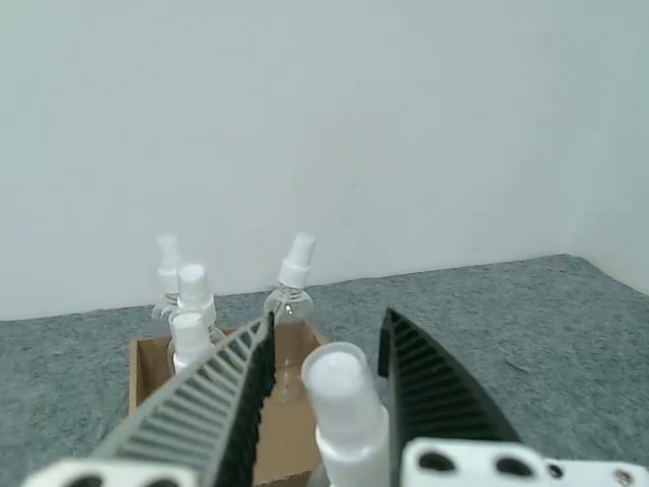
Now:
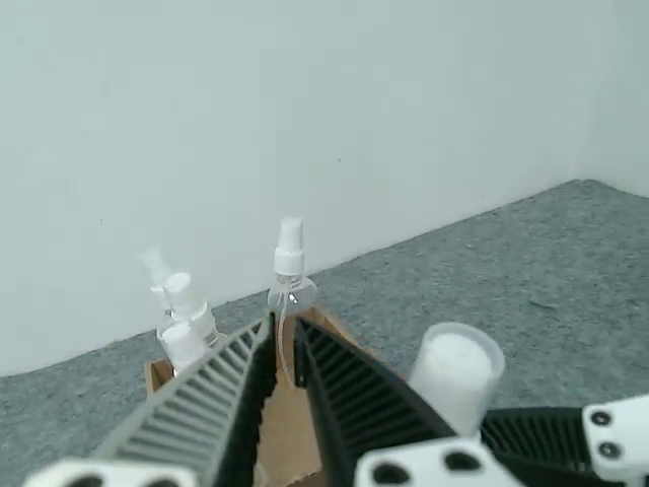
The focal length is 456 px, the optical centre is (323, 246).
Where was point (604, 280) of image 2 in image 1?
[577, 356]
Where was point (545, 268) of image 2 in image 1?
[523, 332]
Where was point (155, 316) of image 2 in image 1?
[149, 294]
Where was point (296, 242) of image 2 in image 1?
[305, 259]
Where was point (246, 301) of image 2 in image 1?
[234, 299]
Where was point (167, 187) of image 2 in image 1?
[188, 173]
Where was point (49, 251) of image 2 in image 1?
[59, 208]
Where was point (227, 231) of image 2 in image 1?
[233, 228]
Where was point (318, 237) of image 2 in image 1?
[317, 254]
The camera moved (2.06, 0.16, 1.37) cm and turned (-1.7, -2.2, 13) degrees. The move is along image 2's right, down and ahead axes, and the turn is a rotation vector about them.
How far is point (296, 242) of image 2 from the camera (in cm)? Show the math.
Same point in image 1: (305, 259)
Lens distortion: small
Without the rotation = (305, 259) rotated by (1.7, 2.2, -13) degrees = (324, 247)
Parallax in x = 324 − 296 = 28 px
Pixels from centre = 324 − 323 = 1 px
Depth = (focal length × move right − pixels from centre × move ahead) ÷ parallax = (456 × 2.06 − 1 × 1.37) ÷ 28 = (939.36 − 1.37) ÷ 28 = 937.99 ÷ 28 = 33.5 cm
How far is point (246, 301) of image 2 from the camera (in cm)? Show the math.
Same point in image 1: (234, 299)
Lens distortion: small
Without the rotation = (234, 299) rotated by (1.7, 2.2, -13) degrees = (265, 302)
Parallax in x = 265 − 246 = 19 px
Pixels from centre = 265 − 323 = -58 px
Depth = (focal length × move right − pixels from centre × move ahead) ÷ parallax = (456 × 2.06 − (-58) × 1.37) ÷ 19 = (939.36 − (-79.46)) ÷ 19 = 1018.82 ÷ 19 = 53.6 cm
